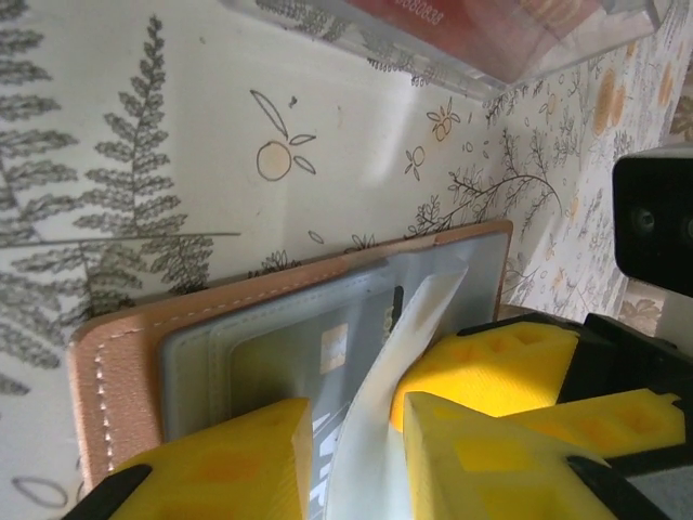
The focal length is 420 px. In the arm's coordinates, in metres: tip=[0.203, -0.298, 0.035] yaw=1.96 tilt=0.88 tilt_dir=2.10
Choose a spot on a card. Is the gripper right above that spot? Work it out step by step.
Card: pixel (325, 352)
Where the gripper would land: (316, 392)
Gap right in the picture ≈ 0.003 m
Gap up in the picture ≈ 0.008 m
Picture right, in the arm's axes = (cos(yaw), sin(yaw)) = (cos(1.96), sin(1.96)) = (-0.379, 0.925)
Picture up, in the arm's axes = (-sin(yaw), cos(yaw)) = (-0.925, -0.379)
Move = gap right · picture right + gap up · picture up = 0.003 · (-0.379, 0.925) + 0.008 · (-0.925, -0.379) = (-0.009, 0.000) m
New position = tip + move = (0.203, -0.298) + (-0.009, 0.000) = (0.194, -0.298) m
Distance to move = √((-0.009)² + 0.000²) = 0.009 m
Lined up (within 0.02 m)? 0.009 < 0.02, so yes
